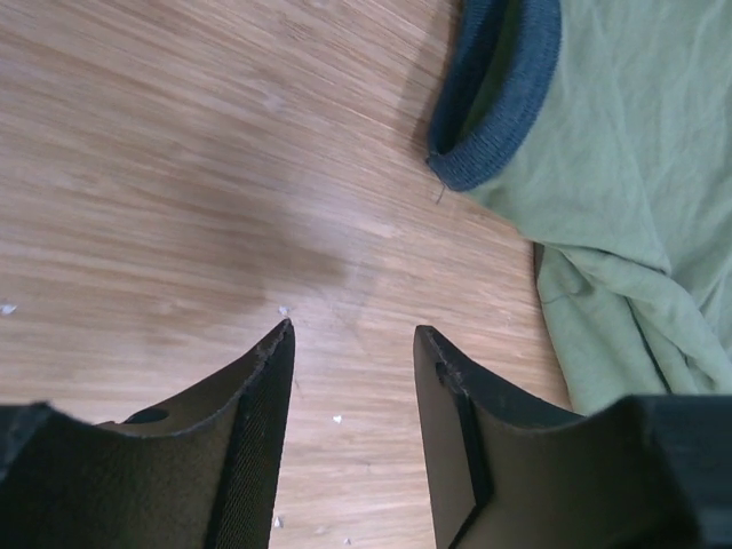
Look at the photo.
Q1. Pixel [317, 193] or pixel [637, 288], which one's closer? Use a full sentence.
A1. Between pixel [637, 288] and pixel [317, 193], the one that comes first in depth is pixel [317, 193].

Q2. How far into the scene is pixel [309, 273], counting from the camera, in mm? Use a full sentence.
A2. From the viewpoint of this photo, pixel [309, 273] is 165 mm away.

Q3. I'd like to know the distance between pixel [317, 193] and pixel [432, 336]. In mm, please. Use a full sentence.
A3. The 3D distance between pixel [317, 193] and pixel [432, 336] comes to 65 mm.

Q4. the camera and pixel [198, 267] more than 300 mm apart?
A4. no

